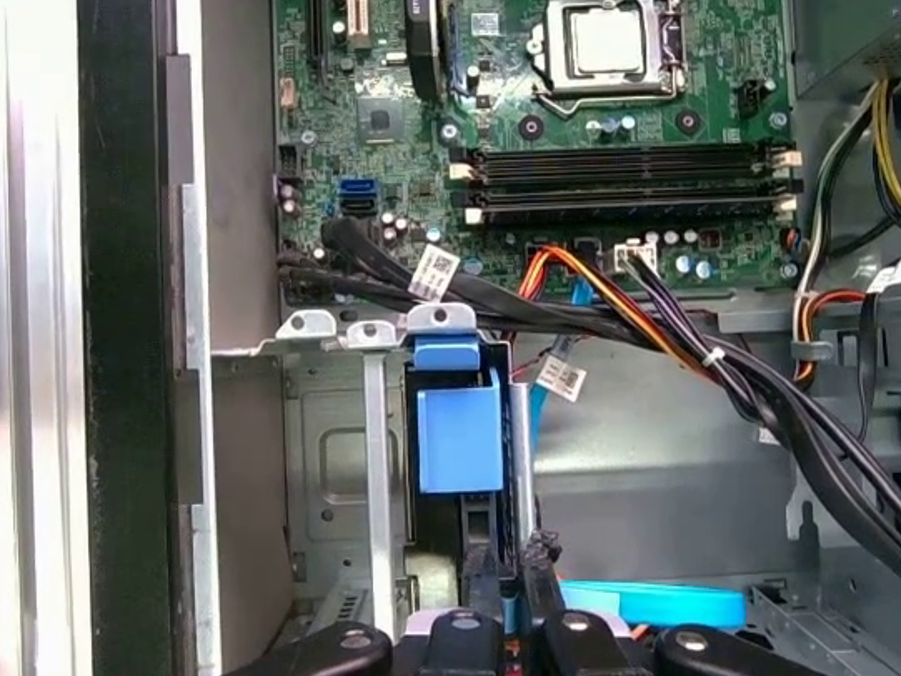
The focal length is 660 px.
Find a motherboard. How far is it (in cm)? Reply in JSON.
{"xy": [567, 99], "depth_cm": 31.2}
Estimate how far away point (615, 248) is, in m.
0.29
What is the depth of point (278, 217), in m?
0.31
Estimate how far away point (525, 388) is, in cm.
17.8
